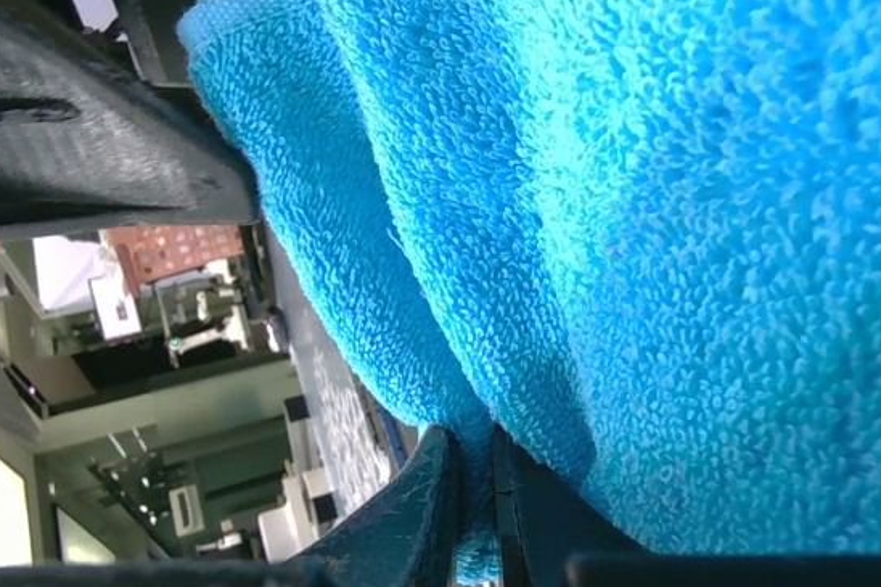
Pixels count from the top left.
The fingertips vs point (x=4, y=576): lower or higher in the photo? The fingertips are higher in the photo.
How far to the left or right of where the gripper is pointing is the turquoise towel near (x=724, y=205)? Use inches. Maybe 1 inch right.
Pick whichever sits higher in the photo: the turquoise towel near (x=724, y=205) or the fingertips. In the photo, the turquoise towel near (x=724, y=205) appears higher than the fingertips.
